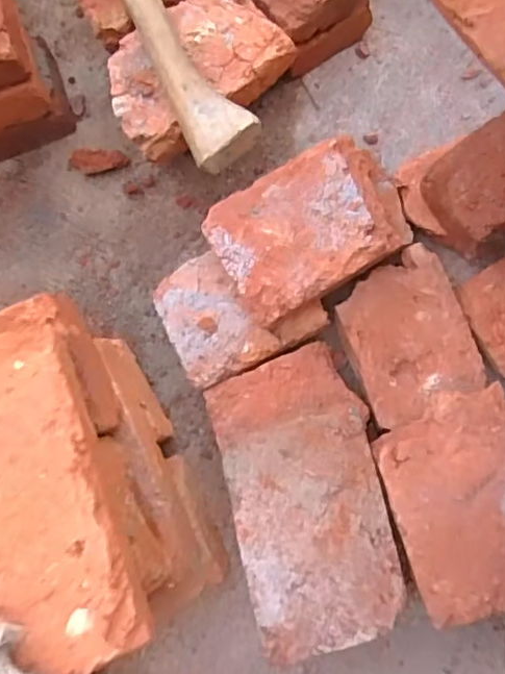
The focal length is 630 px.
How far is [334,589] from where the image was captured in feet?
1.549

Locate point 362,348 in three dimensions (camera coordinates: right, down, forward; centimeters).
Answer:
(9.4, 0.8, 53.5)

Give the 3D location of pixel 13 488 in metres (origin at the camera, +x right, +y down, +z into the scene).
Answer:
(-0.127, 0.078, 0.373)

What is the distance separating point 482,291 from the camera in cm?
53.4

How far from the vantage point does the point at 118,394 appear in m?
0.501

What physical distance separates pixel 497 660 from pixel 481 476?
18.2cm

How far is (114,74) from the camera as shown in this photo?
531 mm

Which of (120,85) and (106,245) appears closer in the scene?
(120,85)

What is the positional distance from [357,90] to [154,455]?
1.298 feet

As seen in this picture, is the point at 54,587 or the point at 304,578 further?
the point at 304,578

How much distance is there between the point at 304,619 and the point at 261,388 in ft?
0.550

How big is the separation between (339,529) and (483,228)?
25.1cm

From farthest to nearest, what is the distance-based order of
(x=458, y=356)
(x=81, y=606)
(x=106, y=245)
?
(x=106, y=245)
(x=458, y=356)
(x=81, y=606)

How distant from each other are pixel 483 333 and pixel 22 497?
1.202 ft

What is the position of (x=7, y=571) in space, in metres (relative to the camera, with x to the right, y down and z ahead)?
(-0.124, 0.116, 0.363)

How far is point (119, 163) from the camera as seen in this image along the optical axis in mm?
609

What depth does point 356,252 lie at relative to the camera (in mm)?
492

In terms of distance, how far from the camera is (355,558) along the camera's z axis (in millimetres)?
472

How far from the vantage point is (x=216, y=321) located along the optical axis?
0.545 metres

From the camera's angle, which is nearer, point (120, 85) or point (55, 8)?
point (120, 85)

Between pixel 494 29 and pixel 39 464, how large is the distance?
14.16 inches

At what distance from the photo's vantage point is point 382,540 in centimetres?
47.1

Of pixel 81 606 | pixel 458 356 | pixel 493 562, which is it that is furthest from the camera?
pixel 458 356
